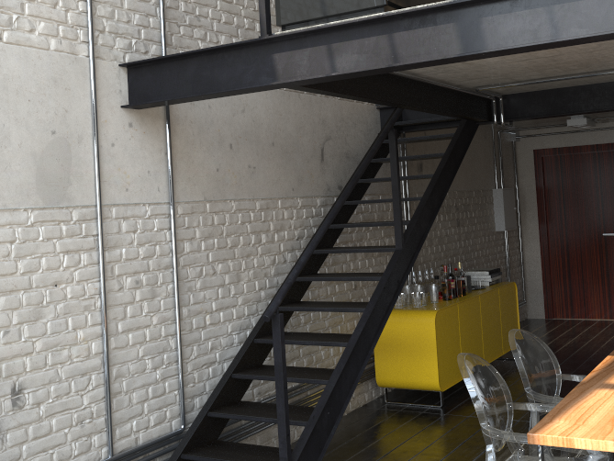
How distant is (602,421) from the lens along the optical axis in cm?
328

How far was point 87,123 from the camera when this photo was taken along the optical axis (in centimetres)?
423

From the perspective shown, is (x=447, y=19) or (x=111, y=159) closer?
(x=447, y=19)

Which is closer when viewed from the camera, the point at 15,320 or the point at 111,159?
the point at 15,320

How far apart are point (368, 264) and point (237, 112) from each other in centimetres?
214

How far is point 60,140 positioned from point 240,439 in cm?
227

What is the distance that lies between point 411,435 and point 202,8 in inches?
129

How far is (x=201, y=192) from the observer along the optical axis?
5.03 m

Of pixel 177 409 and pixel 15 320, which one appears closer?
pixel 15 320

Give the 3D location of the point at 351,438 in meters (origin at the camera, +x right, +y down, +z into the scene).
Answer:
(0.32, 1.46, 5.86)

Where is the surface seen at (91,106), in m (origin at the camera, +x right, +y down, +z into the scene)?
(-1.14, -0.66, 4.25)

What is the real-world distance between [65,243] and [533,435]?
238cm

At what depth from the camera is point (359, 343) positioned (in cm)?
479

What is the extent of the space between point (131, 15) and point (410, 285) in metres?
4.02

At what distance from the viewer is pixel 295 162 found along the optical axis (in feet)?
19.6

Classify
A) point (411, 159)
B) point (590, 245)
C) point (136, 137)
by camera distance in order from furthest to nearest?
1. point (590, 245)
2. point (411, 159)
3. point (136, 137)

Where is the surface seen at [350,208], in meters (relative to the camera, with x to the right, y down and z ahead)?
(0.33, -0.17, 6.22)

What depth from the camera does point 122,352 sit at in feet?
14.5

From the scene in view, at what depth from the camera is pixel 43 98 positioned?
3.98 meters

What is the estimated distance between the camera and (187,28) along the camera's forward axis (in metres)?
4.96

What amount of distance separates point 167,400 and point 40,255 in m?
1.24

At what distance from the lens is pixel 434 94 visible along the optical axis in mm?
5635

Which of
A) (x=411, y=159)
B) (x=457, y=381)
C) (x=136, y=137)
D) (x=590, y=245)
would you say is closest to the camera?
(x=136, y=137)
